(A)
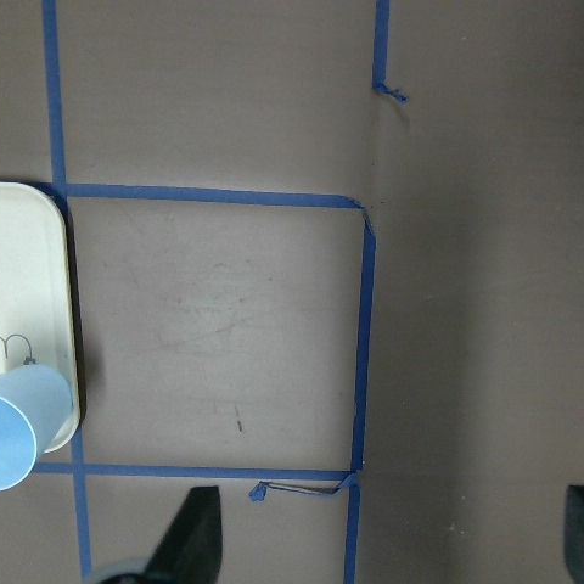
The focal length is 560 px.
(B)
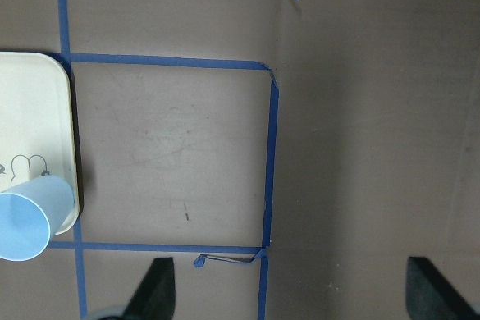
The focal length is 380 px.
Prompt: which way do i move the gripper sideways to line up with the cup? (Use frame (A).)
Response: left

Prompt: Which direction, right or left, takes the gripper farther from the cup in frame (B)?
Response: right

